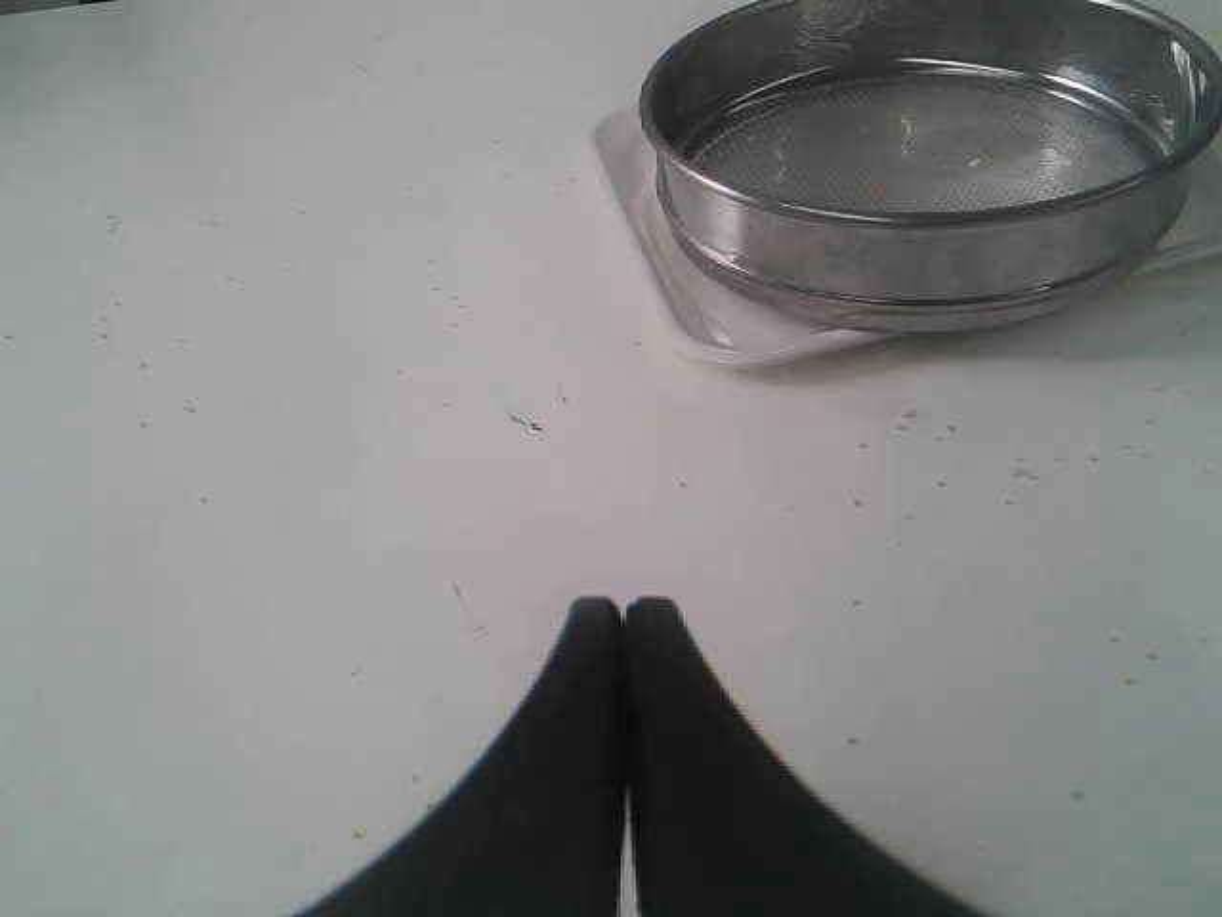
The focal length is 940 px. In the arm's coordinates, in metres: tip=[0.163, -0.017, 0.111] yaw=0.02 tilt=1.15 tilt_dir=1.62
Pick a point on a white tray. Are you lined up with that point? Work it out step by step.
White tray: at (718, 325)
Where the gripper would land if lowered straight down: below the image
Offset right in the image: about 0.032 m
Offset up in the image: about 0.210 m
Image right, in the arm's axes = (cos(yaw), sin(yaw)) = (cos(0.02), sin(0.02)) = (1.000, 0.020)
Image up, in the arm's axes = (-sin(yaw), cos(yaw)) = (-0.020, 1.000)
Move = offset right * image right + offset up * image up = 0.032 * (1.000, 0.020) + 0.210 * (-0.020, 1.000) = (0.028, 0.211) m
Goal = tip + move = (0.163, -0.017) + (0.028, 0.211) = (0.191, 0.194) m
Length of the move = sqrt(0.028^2 + 0.211^2) = 0.213 m
Lined up (within 0.02 m)? 0.213 >= 0.02, so no
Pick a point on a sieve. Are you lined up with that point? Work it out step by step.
Sieve: at (881, 163)
Where the gripper would land if lowered straight down: below the image
Offset right in the image: about 0.109 m
Offset up in the image: about 0.303 m
Image right, in the arm's axes = (cos(yaw), sin(yaw)) = (cos(0.02), sin(0.02)) = (1.000, 0.020)
Image up, in the arm's axes = (-sin(yaw), cos(yaw)) = (-0.020, 1.000)
Move = offset right * image right + offset up * image up = 0.109 * (1.000, 0.020) + 0.303 * (-0.020, 1.000) = (0.103, 0.305) m
Goal = tip + move = (0.163, -0.017) + (0.103, 0.305) = (0.266, 0.288) m
Length of the move = sqrt(0.103^2 + 0.305^2) = 0.322 m
Lined up (within 0.02 m)? 0.322 >= 0.02, so no
